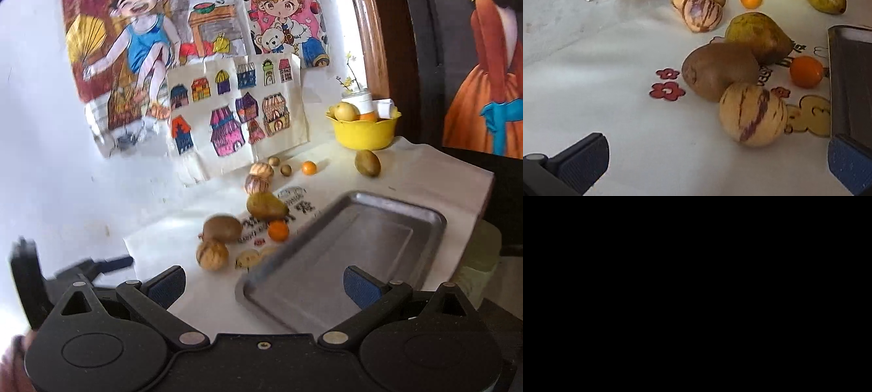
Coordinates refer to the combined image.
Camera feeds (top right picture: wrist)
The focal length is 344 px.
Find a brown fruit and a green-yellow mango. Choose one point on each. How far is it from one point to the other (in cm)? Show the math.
Brown fruit: pixel (718, 71), depth ≈ 26.1 cm
Green-yellow mango: pixel (758, 37), depth ≈ 33.2 cm
Gap in the image plane ≈ 4.9 cm
Depth gap = 33.2 - 26.1 = 7.1 cm
Total distance = √(gap in the image plane² + depth gap²) = √(4.9² + 7.1²) = 8.6 cm
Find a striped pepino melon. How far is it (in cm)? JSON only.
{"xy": [752, 113], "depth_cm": 21.8}
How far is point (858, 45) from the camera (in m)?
0.431
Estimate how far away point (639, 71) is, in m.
0.318
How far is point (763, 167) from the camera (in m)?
0.222
